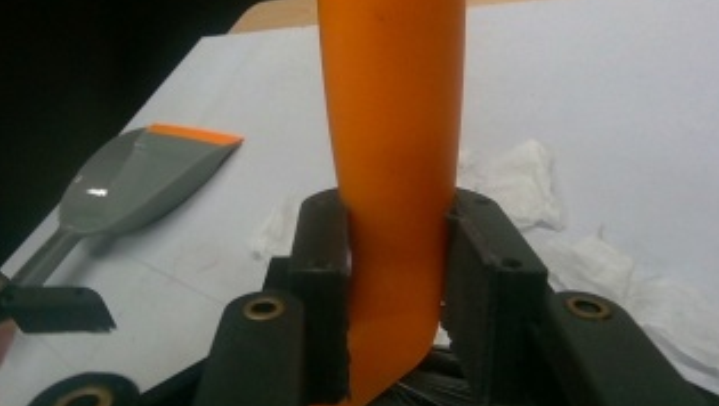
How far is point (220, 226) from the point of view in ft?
1.28

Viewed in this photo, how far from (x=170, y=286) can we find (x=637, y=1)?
382mm

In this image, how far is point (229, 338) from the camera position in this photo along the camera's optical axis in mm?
64

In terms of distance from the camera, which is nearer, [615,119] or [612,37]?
[615,119]

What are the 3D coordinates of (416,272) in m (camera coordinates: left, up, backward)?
(-0.011, -0.013, -0.096)

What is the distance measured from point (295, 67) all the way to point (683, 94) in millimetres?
337

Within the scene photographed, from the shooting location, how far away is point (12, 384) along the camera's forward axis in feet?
1.30

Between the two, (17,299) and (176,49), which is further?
(176,49)

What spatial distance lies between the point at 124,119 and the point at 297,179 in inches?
17.28

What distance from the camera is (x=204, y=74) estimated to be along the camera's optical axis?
0.58 m

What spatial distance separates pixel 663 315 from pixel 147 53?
0.73 m

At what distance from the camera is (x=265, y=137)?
0.44m

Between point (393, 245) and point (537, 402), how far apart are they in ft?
0.12

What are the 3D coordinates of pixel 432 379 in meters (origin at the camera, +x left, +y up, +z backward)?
(-0.033, -0.082, -0.229)

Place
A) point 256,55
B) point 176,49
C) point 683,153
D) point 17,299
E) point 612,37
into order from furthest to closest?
point 176,49, point 256,55, point 612,37, point 683,153, point 17,299

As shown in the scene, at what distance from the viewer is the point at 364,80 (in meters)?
0.08

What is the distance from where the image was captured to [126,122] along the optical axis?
2.294 ft

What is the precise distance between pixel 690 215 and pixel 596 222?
38mm

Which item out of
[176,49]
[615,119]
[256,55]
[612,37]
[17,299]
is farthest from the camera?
[176,49]

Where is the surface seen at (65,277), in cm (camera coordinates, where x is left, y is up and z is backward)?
(27.5, -6.9, -45.6)

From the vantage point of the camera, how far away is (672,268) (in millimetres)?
214

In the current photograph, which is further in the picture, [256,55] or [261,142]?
[256,55]

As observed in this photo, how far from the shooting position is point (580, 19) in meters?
0.33
